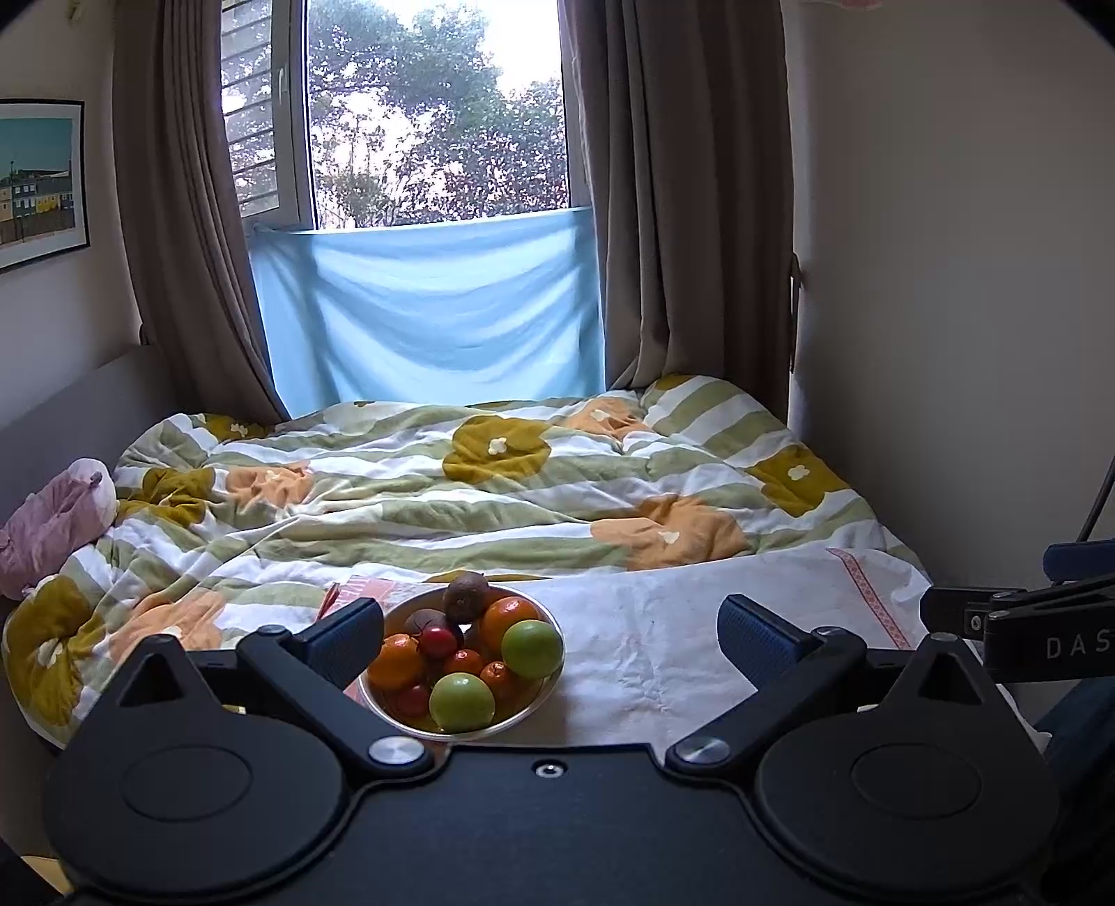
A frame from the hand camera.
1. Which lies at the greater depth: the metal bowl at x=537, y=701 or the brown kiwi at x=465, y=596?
the brown kiwi
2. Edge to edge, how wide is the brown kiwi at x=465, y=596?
4.2 cm
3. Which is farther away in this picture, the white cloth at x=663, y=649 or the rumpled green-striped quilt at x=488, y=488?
the rumpled green-striped quilt
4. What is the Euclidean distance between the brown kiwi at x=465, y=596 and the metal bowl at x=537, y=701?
13.1 cm
